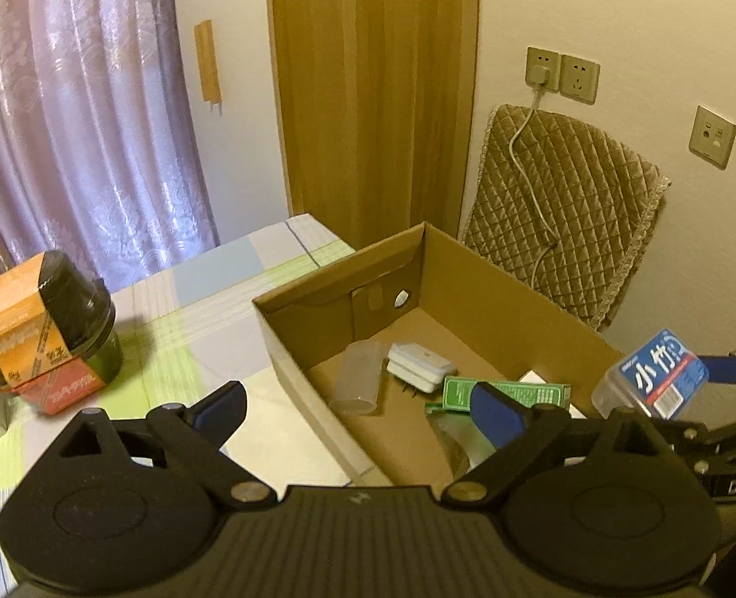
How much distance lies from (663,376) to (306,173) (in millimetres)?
616

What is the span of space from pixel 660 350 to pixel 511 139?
0.643m

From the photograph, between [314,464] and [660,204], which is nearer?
[314,464]

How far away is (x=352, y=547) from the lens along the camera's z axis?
0.047 meters

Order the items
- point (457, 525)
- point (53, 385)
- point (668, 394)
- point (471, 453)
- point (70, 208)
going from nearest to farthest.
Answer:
point (457, 525)
point (668, 394)
point (471, 453)
point (53, 385)
point (70, 208)

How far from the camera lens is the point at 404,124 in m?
0.708

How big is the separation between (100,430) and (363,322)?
0.361m

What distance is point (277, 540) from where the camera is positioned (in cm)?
4.7

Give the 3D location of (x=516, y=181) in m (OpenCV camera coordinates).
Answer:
(0.319, -0.252, 0.724)

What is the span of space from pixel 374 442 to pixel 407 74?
25.86 inches

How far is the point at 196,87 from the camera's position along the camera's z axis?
0.877 m

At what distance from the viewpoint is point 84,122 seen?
2.864ft

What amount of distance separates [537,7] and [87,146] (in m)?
1.385

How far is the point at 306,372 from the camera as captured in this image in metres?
0.411

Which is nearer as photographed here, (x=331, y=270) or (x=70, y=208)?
(x=331, y=270)

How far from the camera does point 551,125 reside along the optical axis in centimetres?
61.8

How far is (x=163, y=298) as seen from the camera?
0.505 meters

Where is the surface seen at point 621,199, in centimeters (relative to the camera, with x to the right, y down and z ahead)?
(46.1, -17.8, 54.3)

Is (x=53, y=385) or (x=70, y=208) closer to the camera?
(x=53, y=385)

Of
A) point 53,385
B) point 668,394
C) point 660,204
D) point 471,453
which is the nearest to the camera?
point 668,394

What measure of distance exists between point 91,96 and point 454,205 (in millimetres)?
1235

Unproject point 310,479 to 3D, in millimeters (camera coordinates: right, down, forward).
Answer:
(-54, 172, 320)

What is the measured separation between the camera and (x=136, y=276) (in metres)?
1.316
